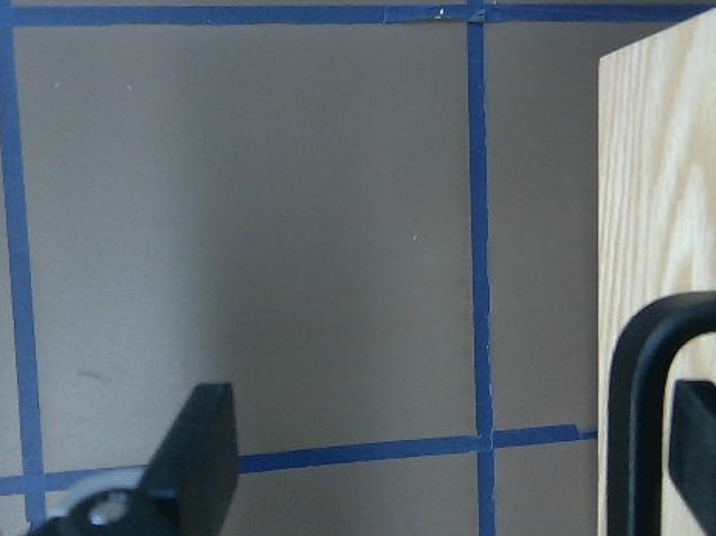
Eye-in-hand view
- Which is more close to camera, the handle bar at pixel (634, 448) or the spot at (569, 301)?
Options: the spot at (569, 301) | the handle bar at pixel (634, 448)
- the handle bar at pixel (634, 448)
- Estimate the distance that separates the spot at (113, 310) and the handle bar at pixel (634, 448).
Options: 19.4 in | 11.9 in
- 11.9 in
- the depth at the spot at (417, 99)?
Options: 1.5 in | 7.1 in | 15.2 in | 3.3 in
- 15.2 in
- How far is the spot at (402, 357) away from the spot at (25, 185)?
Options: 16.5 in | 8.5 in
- 8.5 in
